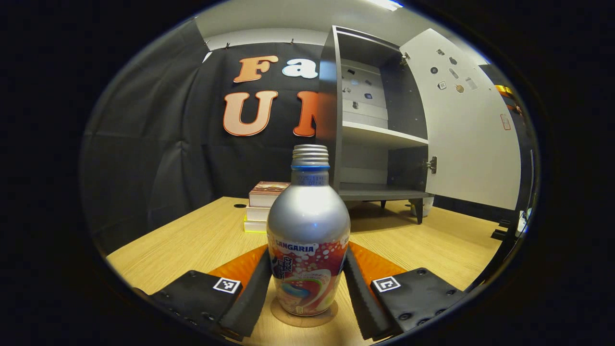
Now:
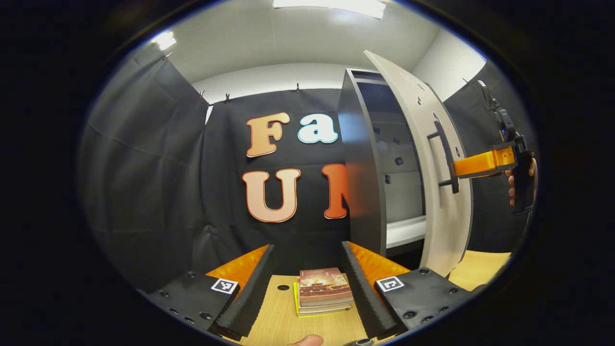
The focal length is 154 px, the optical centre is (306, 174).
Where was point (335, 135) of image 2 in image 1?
[315, 74]
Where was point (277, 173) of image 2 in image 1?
[257, 94]
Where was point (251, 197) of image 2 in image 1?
[228, 113]
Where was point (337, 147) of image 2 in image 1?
[314, 81]
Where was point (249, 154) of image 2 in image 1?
[235, 80]
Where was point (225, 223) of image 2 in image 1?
[197, 141]
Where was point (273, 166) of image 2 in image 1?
[254, 89]
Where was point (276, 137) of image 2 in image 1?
[263, 70]
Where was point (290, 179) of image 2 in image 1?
[267, 98]
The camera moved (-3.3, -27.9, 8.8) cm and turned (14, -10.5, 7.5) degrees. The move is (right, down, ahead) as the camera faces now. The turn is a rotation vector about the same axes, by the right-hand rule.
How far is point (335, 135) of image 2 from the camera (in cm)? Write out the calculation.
In image 1: (315, 74)
Lens distortion: too large to triangulate
Depth by eye ≈ 83.8 cm
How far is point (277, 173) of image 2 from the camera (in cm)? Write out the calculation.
In image 1: (257, 94)
Lens distortion: too large to triangulate
Depth by eye ≈ 78.4 cm
